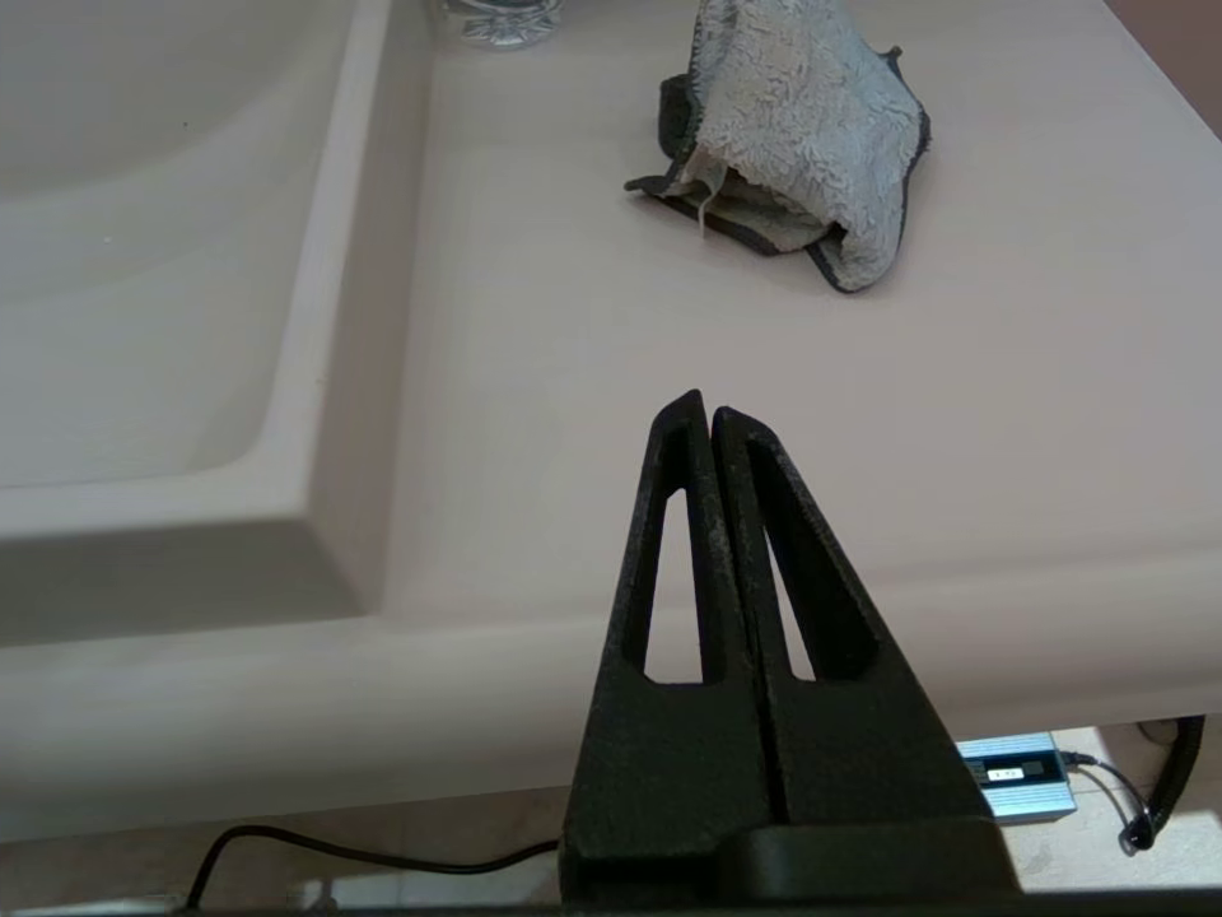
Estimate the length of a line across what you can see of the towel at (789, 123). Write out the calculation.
Real size ≈ 9.5 cm
Endpoints: (682, 73), (909, 179)
Apparent size = √((909 - 682)² + (179 - 73)²) = 251 px
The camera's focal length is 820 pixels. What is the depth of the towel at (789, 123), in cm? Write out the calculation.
Depth = focal length · real size / apparent size = 820 · 9.5 / 251 = 31.0 cm
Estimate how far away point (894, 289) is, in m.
0.315
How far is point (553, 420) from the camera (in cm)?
27.8
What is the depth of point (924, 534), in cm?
25.7
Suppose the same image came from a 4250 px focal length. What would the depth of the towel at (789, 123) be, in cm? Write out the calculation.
Depth = focal length · real size / apparent size = 4250 · 9.5 / 251 = 160.9 cm
